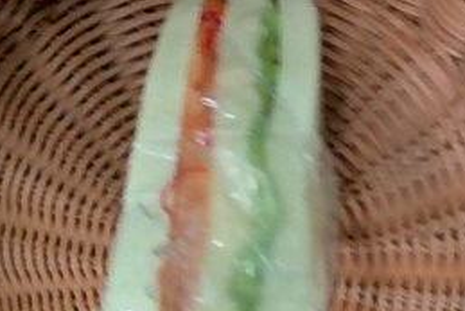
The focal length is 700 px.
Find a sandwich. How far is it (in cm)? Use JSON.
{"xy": [219, 256], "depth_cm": 16.5}
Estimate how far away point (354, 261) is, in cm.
24.1
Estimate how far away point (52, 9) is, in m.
0.245
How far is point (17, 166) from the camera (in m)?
0.257
